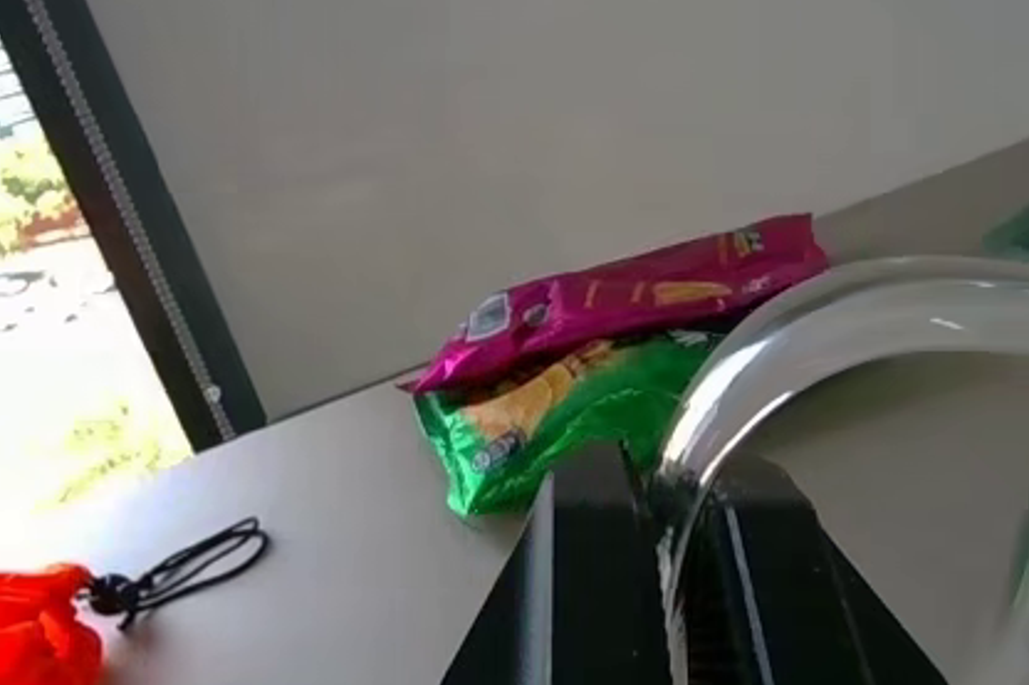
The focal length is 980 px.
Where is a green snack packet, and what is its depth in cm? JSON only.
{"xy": [495, 438], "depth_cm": 38.1}
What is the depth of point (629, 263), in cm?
49.6
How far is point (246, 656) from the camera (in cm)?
33.8
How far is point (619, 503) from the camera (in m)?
0.078
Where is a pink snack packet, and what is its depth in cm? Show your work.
Position in the image: (495, 335)
Edge pixels: (442, 349), (816, 247)
Size in pixels = sqrt((816 - 442)^2 + (349 - 247)^2) = 388 px
Actual size: about 18.2 cm
Distance = focal length * actual size / size in pixels = 980 * 18.2 / 388 = 46.0 cm
